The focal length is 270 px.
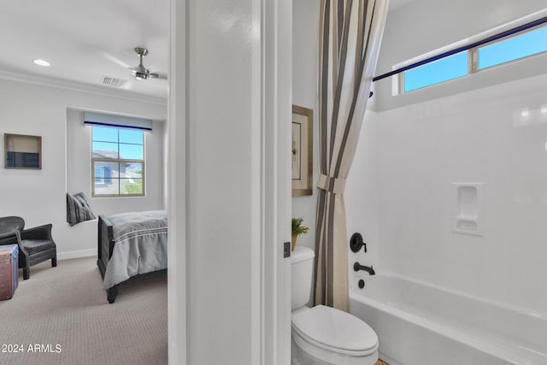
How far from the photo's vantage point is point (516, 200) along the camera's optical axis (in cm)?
187

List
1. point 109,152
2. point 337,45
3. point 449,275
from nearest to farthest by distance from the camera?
point 337,45
point 449,275
point 109,152

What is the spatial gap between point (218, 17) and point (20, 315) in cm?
301

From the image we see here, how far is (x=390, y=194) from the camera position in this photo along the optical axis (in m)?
2.54

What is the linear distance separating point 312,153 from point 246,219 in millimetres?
1147

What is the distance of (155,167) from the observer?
5.11 metres

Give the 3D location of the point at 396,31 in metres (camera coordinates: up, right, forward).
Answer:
(1.40, 1.13, 2.52)

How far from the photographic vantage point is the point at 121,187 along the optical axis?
190 inches

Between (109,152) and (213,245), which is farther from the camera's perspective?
(109,152)

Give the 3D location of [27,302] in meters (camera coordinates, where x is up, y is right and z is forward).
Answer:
(-1.16, -2.39, 2.65)

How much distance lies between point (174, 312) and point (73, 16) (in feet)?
8.79

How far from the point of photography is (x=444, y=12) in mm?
2189

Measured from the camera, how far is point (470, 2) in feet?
6.75

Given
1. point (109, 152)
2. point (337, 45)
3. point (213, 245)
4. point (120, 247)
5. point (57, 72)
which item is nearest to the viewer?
point (213, 245)

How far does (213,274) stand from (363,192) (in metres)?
1.76

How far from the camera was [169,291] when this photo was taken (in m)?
1.35

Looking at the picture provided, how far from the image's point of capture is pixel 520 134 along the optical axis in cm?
184

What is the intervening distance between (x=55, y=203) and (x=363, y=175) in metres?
4.22

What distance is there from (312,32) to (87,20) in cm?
204

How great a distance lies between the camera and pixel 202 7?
115 centimetres

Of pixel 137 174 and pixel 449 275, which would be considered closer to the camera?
pixel 449 275

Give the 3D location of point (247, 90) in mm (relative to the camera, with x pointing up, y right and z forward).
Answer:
(291, -82, 858)

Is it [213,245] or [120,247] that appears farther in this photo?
[120,247]
